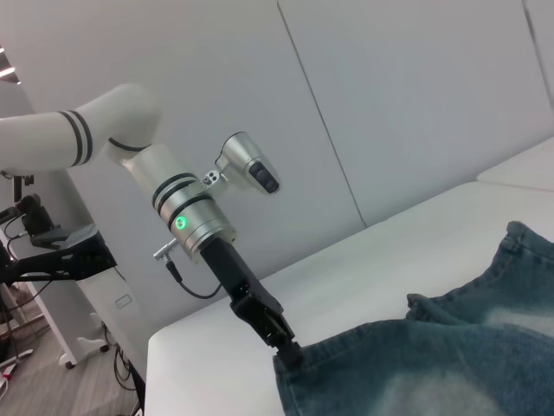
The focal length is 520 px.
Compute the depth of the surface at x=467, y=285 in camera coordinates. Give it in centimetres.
About 53.5 centimetres.
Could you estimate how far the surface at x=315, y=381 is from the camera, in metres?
0.479 metres.
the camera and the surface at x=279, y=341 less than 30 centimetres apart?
No.
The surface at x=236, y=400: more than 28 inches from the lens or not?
No.
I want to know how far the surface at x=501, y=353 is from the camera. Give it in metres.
Around 0.389 metres.
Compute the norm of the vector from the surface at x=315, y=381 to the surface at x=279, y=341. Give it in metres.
roughly 0.049 metres
